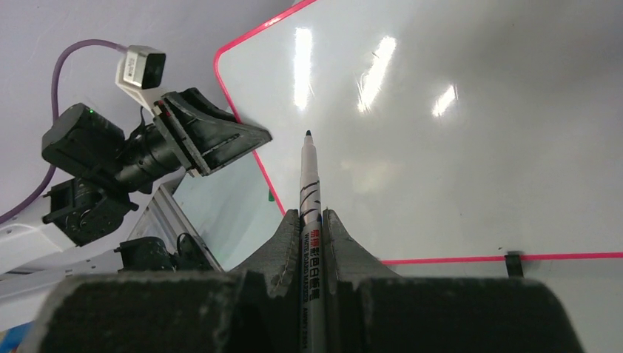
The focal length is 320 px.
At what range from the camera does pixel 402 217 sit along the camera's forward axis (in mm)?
346

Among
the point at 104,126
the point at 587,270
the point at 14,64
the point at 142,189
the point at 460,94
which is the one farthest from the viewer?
the point at 14,64

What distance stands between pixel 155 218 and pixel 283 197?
1.647ft

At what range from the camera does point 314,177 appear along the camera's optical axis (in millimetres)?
138

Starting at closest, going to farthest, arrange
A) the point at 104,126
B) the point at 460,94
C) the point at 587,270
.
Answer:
the point at 460,94
the point at 587,270
the point at 104,126

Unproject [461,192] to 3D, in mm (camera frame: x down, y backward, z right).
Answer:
(16, -304, 144)

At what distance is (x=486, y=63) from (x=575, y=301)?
9.29 inches

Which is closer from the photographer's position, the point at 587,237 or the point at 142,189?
the point at 587,237

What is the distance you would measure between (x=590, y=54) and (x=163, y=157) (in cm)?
40.1

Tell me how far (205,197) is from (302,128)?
40.9cm

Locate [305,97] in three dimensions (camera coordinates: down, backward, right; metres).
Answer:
(-0.082, -0.328, -0.006)

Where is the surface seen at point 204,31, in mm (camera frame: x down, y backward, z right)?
(-319, -699, -235)

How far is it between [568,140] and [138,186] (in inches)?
17.58

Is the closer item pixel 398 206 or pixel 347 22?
pixel 347 22

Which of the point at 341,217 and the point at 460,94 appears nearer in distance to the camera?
the point at 460,94

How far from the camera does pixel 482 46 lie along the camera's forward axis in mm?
242

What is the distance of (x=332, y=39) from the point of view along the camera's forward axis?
0.948ft

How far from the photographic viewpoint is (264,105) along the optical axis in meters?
0.36

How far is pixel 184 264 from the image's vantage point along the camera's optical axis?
577 millimetres

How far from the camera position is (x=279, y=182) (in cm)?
40.0

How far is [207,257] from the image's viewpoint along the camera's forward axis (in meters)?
0.61

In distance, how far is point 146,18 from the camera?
0.62 meters

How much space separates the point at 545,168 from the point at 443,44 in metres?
0.14
